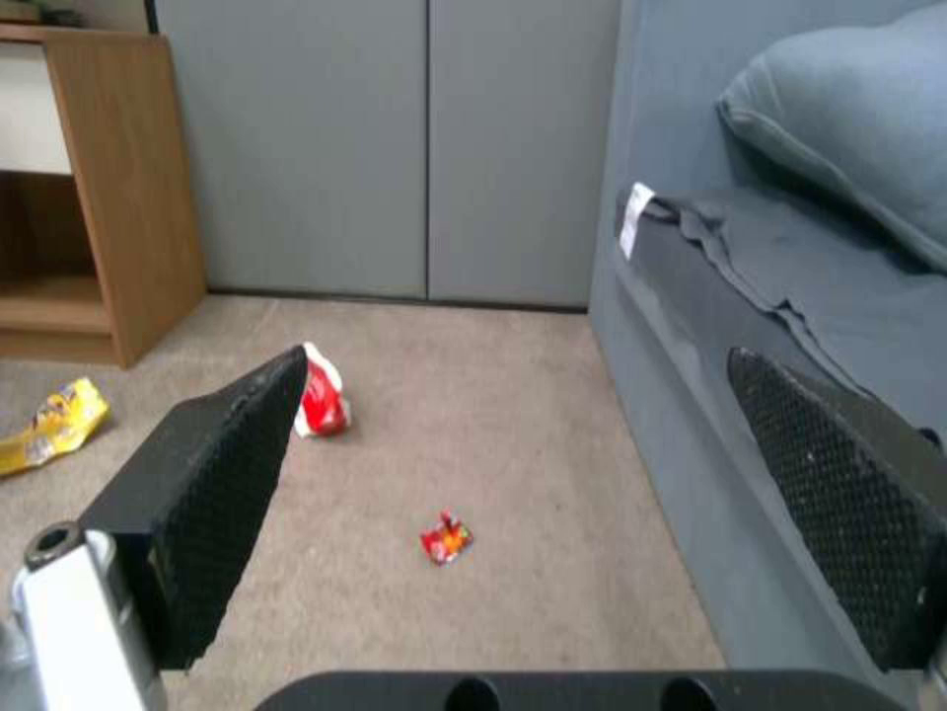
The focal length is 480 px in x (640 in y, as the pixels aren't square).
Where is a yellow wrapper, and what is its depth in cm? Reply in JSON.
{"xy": [54, 425], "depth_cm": 74.9}
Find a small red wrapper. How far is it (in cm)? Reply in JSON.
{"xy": [446, 538], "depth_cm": 64.8}
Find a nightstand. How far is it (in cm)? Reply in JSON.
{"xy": [119, 197], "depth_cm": 88.9}
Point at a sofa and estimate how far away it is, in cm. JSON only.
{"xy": [750, 295], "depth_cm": 46.9}
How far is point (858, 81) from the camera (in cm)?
62.4
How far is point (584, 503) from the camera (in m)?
0.723
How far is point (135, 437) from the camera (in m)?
0.768
